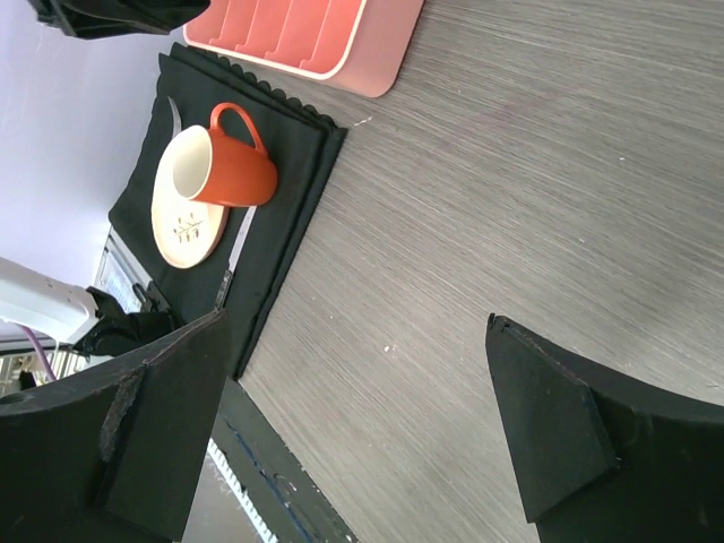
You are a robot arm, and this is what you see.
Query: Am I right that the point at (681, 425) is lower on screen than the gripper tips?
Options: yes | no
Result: yes
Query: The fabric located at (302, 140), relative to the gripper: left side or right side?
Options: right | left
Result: left
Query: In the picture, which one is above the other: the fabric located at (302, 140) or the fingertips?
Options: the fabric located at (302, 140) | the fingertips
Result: the fabric located at (302, 140)
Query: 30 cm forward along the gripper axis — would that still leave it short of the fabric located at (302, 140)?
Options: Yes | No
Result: Yes
